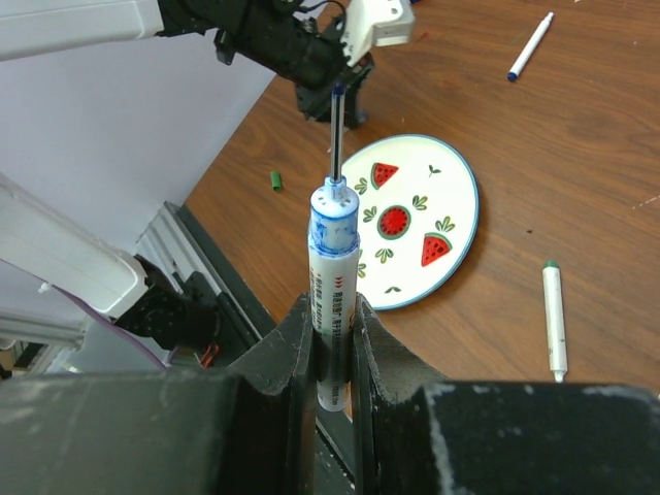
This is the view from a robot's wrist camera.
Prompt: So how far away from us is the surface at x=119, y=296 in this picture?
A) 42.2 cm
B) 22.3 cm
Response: A)

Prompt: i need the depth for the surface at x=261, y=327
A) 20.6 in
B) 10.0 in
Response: A)

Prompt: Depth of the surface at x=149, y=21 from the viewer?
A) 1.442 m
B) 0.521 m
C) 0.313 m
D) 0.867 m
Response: C)

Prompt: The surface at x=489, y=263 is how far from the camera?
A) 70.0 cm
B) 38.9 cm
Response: B)

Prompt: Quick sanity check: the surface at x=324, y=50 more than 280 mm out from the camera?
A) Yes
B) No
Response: A)

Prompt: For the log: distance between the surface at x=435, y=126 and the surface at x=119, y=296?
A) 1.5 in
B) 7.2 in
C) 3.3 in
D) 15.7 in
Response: D)

